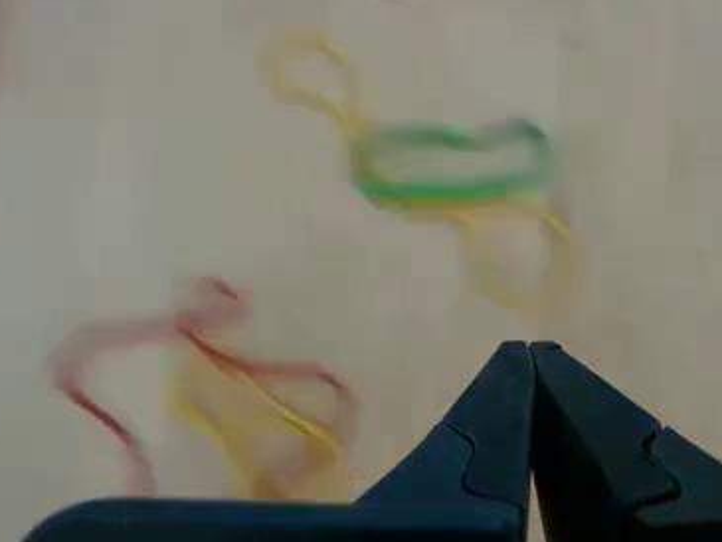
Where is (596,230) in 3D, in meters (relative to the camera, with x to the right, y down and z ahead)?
(0.090, -0.015, 0.234)

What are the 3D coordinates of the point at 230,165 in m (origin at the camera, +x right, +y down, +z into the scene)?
(-0.051, -0.042, 0.263)

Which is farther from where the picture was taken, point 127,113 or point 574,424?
point 127,113

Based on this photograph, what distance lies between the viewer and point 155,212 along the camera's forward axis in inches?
10.49

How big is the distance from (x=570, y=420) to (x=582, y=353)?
0.549 ft

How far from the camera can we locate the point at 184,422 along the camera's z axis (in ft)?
0.84

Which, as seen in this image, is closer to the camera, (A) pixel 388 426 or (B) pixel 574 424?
(B) pixel 574 424

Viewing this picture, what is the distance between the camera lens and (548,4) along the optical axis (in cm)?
24.5

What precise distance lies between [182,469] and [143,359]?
0.148ft

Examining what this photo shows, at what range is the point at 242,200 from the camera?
26.0 cm

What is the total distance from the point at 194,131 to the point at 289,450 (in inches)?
5.16

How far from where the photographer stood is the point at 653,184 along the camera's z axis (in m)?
0.23

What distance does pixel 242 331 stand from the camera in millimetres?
255

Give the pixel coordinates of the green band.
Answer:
(453, 163)

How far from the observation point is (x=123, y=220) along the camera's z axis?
269mm

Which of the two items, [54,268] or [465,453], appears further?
[54,268]

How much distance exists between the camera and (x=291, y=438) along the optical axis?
0.813ft

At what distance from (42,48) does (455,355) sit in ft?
0.70
